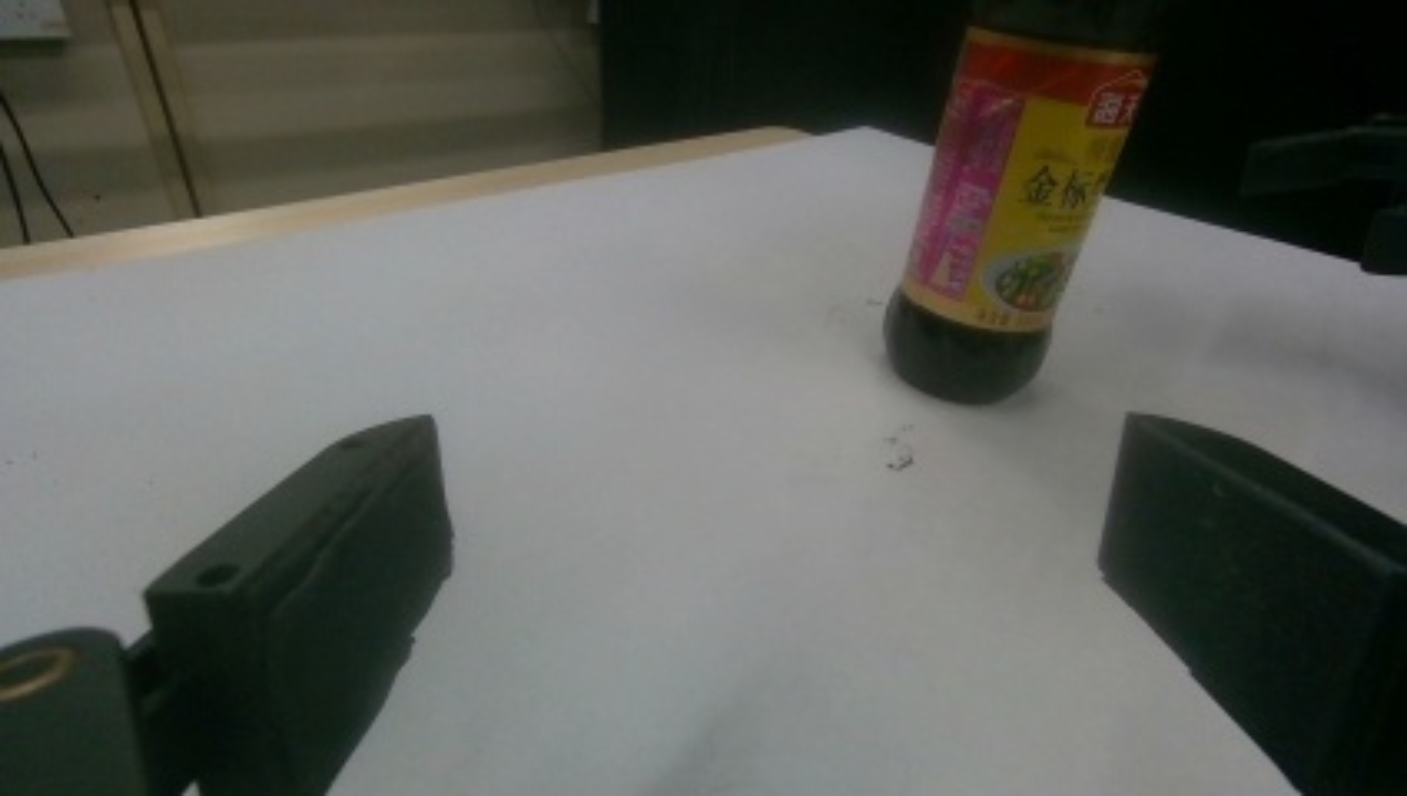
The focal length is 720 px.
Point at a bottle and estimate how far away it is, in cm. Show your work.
Pixel: (1010, 217)
Endpoints: (929, 166), (1092, 211)
Span in pixels = √((1092 - 929)² + (211 - 166)²) = 169 px
Actual span ≈ 5.8 cm
Distance = focal length × actual span / span in pixels = 720 × 5.8 / 169 = 24.7 cm
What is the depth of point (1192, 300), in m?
0.405
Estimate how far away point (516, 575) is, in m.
0.196
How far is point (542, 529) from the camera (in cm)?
21.2
